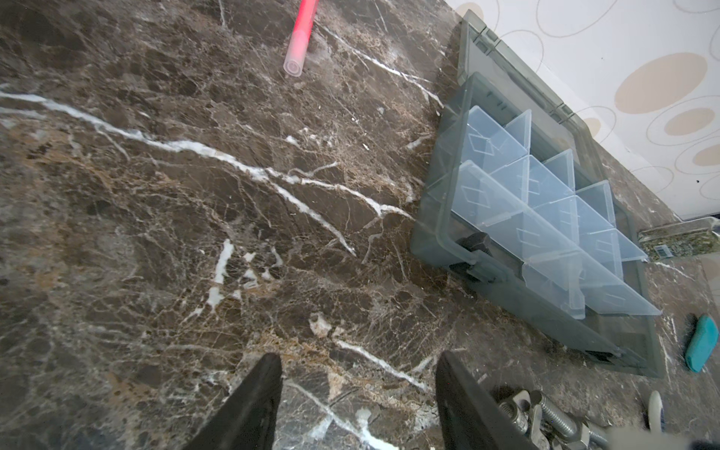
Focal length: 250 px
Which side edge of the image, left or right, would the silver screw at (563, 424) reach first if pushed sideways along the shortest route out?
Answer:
Right
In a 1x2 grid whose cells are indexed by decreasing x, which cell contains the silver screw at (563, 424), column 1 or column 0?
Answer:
Column 0
